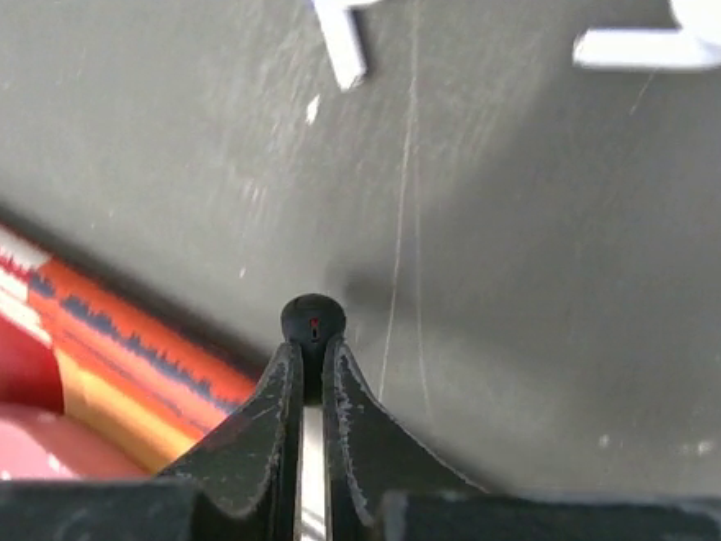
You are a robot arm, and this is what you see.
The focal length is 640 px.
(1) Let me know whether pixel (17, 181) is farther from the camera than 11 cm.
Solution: Yes
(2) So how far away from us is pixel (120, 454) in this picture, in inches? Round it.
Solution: Around 9 in
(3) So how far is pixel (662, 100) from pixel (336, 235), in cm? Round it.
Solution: Around 8 cm
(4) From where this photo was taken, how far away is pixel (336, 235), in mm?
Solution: Around 160 mm
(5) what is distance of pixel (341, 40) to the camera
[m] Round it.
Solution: Around 0.14 m
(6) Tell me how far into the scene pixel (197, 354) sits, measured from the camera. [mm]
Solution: Around 182 mm
